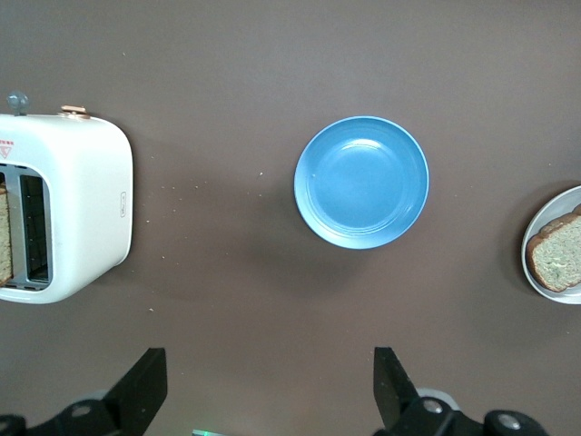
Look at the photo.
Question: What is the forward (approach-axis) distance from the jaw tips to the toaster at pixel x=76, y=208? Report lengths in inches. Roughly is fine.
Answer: approx. 10 inches

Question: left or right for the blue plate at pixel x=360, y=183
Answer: right

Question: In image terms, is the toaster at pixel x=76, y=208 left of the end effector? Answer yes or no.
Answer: yes

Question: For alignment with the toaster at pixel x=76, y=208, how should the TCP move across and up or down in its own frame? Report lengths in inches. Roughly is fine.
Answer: left: 10 inches, up: 2 inches

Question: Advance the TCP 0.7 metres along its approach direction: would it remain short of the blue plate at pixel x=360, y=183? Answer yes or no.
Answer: no

